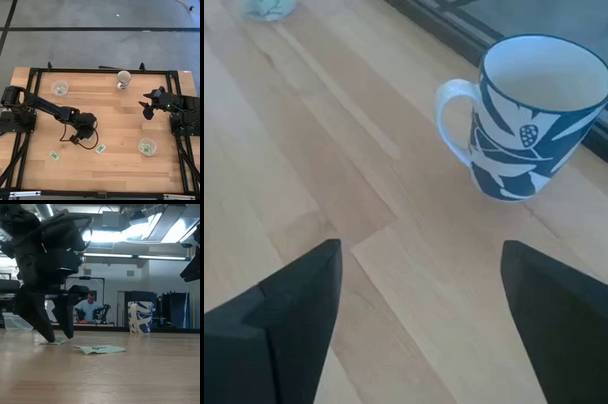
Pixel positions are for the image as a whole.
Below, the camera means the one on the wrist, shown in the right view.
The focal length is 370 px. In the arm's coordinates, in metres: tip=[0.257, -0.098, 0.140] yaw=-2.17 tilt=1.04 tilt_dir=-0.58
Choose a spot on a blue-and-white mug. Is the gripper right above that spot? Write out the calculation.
Blue-and-white mug: pixel (536, 112)
Going straight down, the gripper lands at: (411, 383)
Error right in the image ≈ 0.077 m
Error up in the image ≈ 0.127 m
Image right, in the arm's axes = (cos(yaw), sin(yaw)) = (cos(-2.17), sin(-2.17)) = (-0.564, -0.826)
Image up, in the arm's axes = (-sin(yaw), cos(yaw)) = (0.826, -0.564)
Move = error right × image right + error up × image up = 0.077 × (-0.564, -0.826) + 0.127 × (0.826, -0.564) = (0.061, -0.135) m
Target = tip + move = (0.257, -0.098) + (0.061, -0.135) = (0.318, -0.233) m
Distance to move = √(0.061² + (-0.135)²) = 0.148 m
Lined up (within 0.02 m)? 0.148 ≥ 0.02, so no
